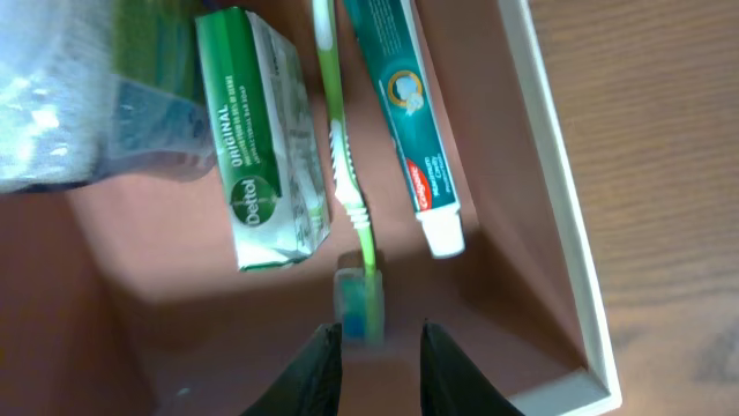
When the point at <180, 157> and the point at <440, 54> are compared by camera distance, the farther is the point at <440, 54>.
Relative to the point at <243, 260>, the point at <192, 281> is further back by 5.7 centimeters.
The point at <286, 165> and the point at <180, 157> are 4.0 centimeters apart.
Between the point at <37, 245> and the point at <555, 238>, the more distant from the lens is the point at <37, 245>.
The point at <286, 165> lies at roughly 13.0 centimeters from the camera.
